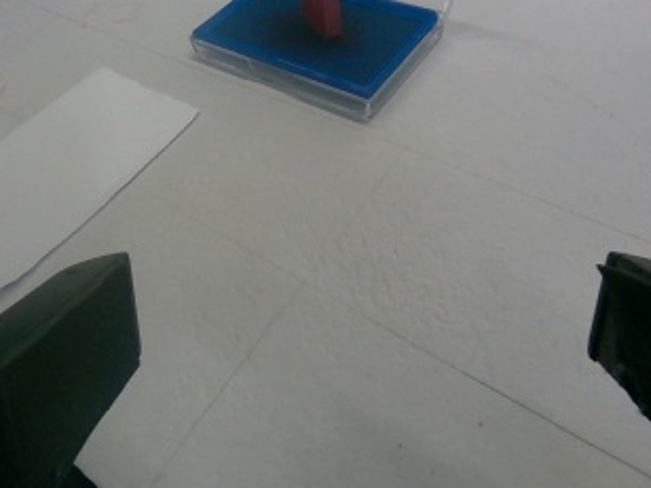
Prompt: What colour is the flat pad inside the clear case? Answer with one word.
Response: Blue

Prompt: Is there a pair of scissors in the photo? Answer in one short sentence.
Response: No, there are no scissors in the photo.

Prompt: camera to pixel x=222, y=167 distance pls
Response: 24.6 cm

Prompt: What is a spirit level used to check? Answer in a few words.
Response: Whether a surface is level or plumb

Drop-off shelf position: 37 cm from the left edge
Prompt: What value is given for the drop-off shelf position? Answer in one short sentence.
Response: The drop-off shelf position is 37 cm from the left edge.

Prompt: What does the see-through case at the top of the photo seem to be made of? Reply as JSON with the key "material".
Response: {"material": "plastic"}

